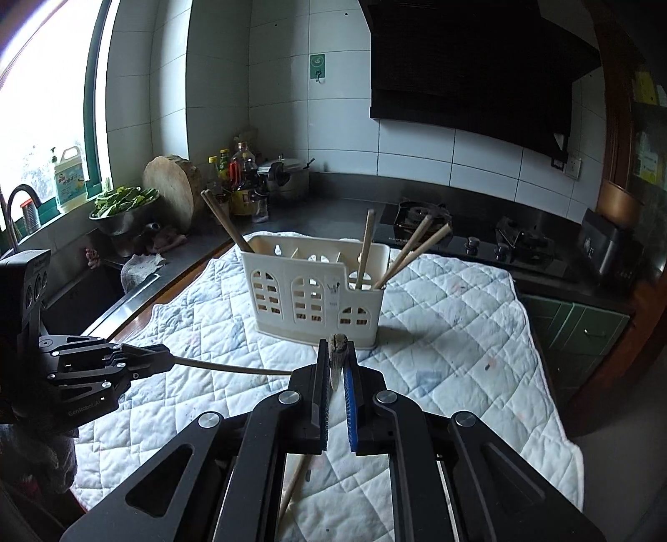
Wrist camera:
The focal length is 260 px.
Is the spot at pixel (314, 462) in front of the spot at pixel (420, 85), as seen from the camera?

Yes.

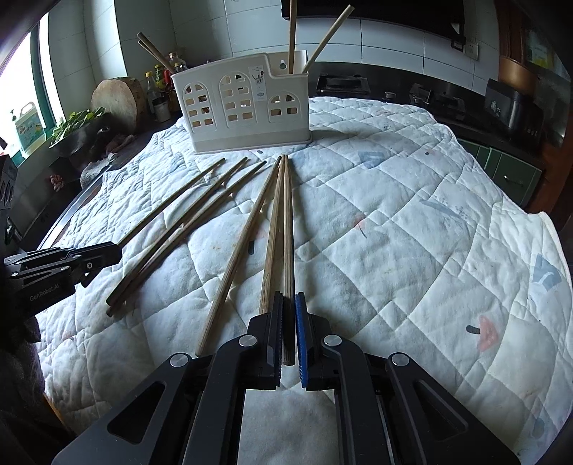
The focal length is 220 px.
Is the spot at pixel (165, 149) in front of the spot at pixel (256, 275), as seen from the camera?

No.

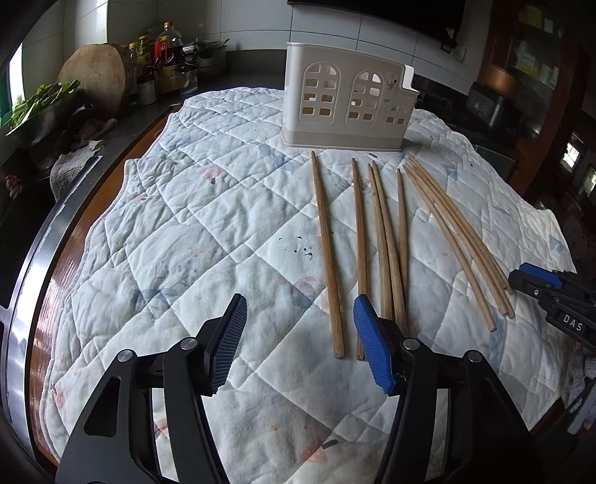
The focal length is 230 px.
Is the spot at pixel (195, 289) in front of the spot at pixel (351, 362), as seen from the camera?

No.

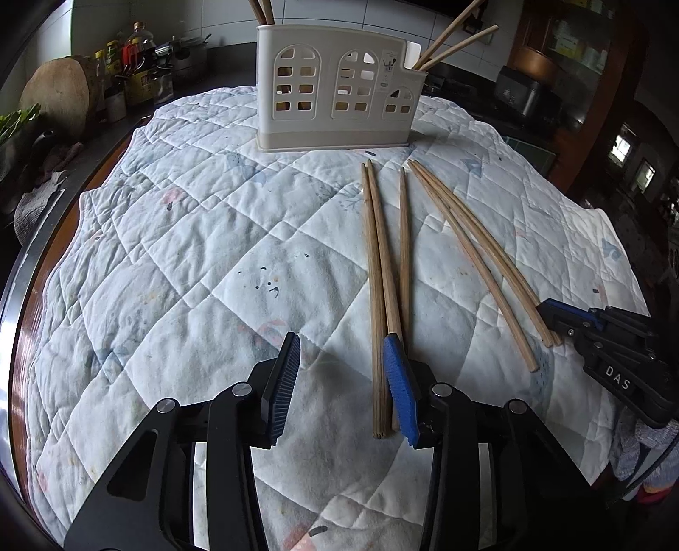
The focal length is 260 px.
Is the spot at pixel (226, 187) in front of the spot at pixel (460, 182), as seen from the camera?

Yes.

